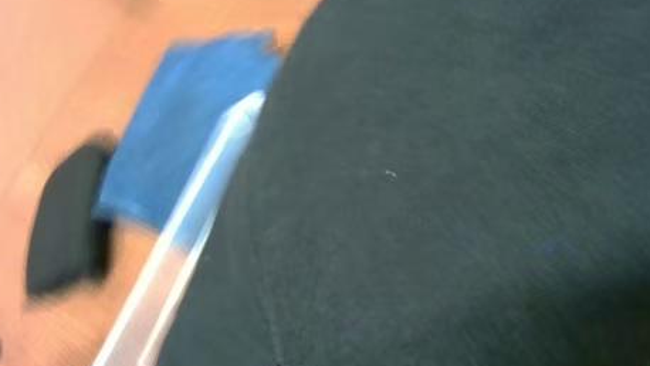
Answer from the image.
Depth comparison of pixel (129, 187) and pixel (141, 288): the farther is pixel (129, 187).
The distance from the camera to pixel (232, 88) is 24.1 inches.
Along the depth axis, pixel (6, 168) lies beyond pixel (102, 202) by 9.0 inches.
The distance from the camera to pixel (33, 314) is 26.1 inches.
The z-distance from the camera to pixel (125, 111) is 31.2 inches.
